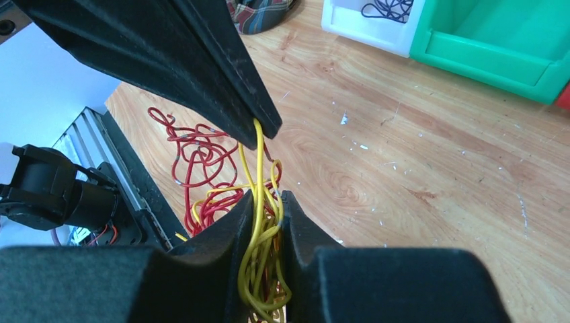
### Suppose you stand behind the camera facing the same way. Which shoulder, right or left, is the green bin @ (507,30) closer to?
Right.

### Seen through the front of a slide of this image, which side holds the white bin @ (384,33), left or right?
Right.

